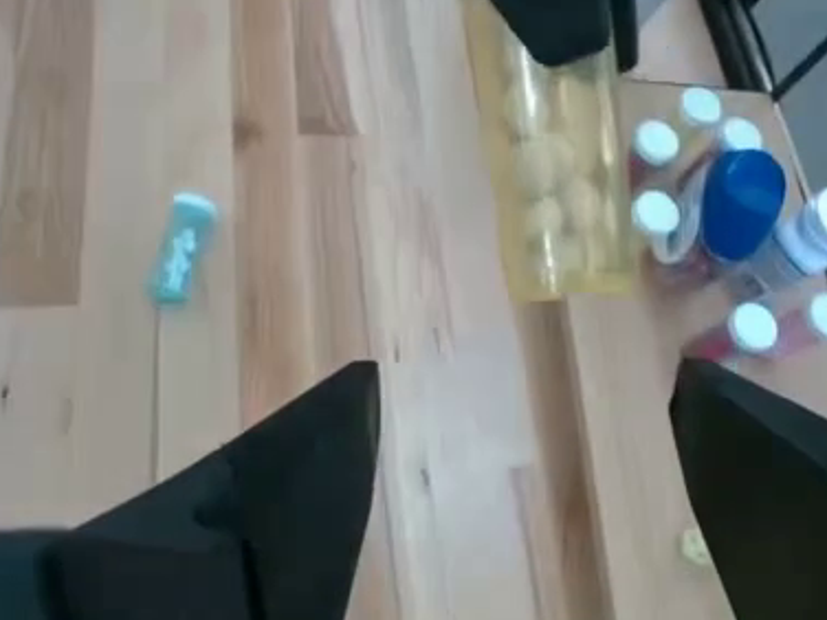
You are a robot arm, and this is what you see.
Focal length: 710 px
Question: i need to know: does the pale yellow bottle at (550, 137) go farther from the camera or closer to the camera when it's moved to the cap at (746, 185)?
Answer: farther

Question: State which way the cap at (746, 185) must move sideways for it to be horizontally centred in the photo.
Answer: left

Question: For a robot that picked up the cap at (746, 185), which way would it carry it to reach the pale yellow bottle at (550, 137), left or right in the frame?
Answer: left

